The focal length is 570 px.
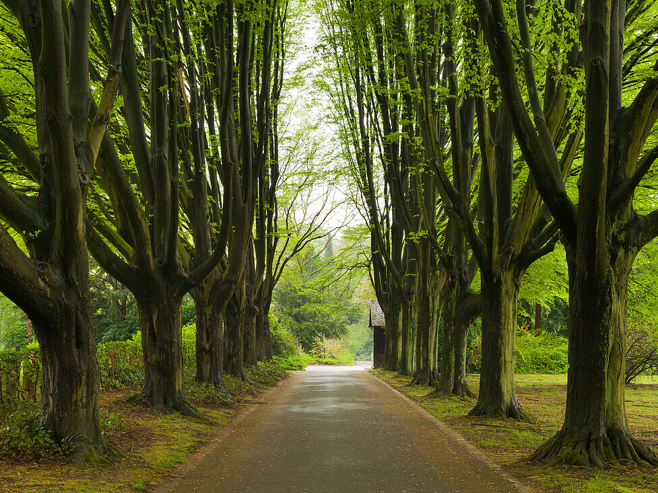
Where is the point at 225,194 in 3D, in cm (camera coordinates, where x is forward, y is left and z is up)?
(1130, 207, 105)

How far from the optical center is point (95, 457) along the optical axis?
676cm

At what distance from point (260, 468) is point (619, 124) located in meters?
6.39

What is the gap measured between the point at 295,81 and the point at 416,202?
6.28 meters

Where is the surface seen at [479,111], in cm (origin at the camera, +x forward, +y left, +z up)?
(1121, -300, 269)

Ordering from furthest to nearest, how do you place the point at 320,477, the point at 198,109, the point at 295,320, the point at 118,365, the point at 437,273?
1. the point at 295,320
2. the point at 437,273
3. the point at 118,365
4. the point at 198,109
5. the point at 320,477

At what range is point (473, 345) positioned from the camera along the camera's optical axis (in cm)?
2799

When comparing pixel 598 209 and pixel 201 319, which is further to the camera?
pixel 201 319

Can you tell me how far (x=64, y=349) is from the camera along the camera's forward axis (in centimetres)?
705

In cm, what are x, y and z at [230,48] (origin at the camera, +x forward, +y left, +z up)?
(1019, 177, 356)

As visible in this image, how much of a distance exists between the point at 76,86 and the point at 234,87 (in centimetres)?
668

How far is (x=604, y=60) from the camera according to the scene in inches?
268

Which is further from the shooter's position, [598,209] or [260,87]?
[260,87]

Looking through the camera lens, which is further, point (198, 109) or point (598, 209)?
point (198, 109)

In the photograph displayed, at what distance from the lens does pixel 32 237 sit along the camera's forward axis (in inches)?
279

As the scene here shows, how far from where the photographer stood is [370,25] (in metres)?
14.8

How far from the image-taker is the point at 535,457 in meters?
7.35

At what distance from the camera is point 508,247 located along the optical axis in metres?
11.2

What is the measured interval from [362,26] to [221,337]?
882cm

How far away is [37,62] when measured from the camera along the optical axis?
7319 millimetres

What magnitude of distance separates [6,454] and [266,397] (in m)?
11.5

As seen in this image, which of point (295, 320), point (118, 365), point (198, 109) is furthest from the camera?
point (295, 320)

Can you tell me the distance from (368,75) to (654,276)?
10.5 metres
